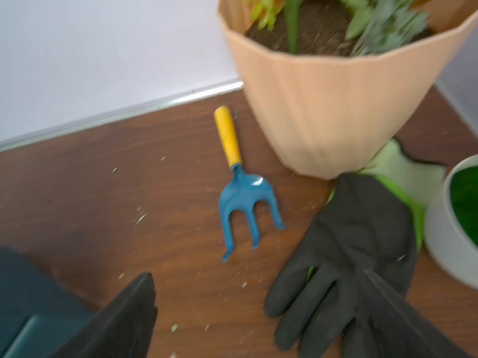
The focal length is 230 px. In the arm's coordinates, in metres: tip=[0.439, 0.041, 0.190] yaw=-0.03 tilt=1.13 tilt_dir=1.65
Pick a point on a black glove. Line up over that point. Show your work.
Black glove: pixel (352, 232)
Spot straight below the gripper: (279, 317)
Offset right in the image ≈ 0.081 m
Offset up in the image ≈ 0.066 m
Image right, in the arm's axes = (cos(yaw), sin(yaw)) = (cos(-0.03), sin(-0.03)) = (1.000, -0.030)
Image up, in the arm's axes = (-sin(yaw), cos(yaw)) = (0.030, 1.000)
Move = offset right × image right + offset up × image up = 0.081 × (1.000, -0.030) + 0.066 × (0.030, 1.000) = (0.083, 0.064) m
Goal = tip + move = (0.439, 0.041) + (0.083, 0.064) = (0.522, 0.105) m
Length of the move = √(0.083² + 0.064²) = 0.105 m
Lined up before the move (within 0.02 m)? 0.105 ≥ 0.02, so no
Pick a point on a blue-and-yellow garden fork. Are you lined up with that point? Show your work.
Blue-and-yellow garden fork: pixel (242, 197)
Spot straight below the gripper: (279, 317)
Offset right in the image ≈ -0.035 m
Offset up in the image ≈ 0.119 m
Image right, in the arm's axes = (cos(yaw), sin(yaw)) = (cos(-0.03), sin(-0.03)) = (1.000, -0.030)
Image up, in the arm's axes = (-sin(yaw), cos(yaw)) = (0.030, 1.000)
Move = offset right × image right + offset up × image up = -0.035 × (1.000, -0.030) + 0.119 × (0.030, 1.000) = (-0.031, 0.120) m
Goal = tip + move = (0.439, 0.041) + (-0.031, 0.120) = (0.408, 0.161) m
Length of the move = √((-0.031)² + 0.120²) = 0.124 m
Lined up (within 0.02 m)? 0.124 ≥ 0.02, so no
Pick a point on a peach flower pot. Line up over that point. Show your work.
Peach flower pot: pixel (334, 109)
Spot straight below the gripper: (279, 317)
Offset right in the image ≈ 0.063 m
Offset up in the image ≈ 0.108 m
Image right, in the arm's axes = (cos(yaw), sin(yaw)) = (cos(-0.03), sin(-0.03)) = (1.000, -0.030)
Image up, in the arm's axes = (-sin(yaw), cos(yaw)) = (0.030, 1.000)
Move = offset right × image right + offset up × image up = 0.063 × (1.000, -0.030) + 0.108 × (0.030, 1.000) = (0.066, 0.106) m
Goal = tip + move = (0.439, 0.041) + (0.066, 0.106) = (0.505, 0.147) m
Length of the move = √(0.066² + 0.106²) = 0.125 m
Lined up before the move (within 0.02 m)? 0.125 ≥ 0.02, so no
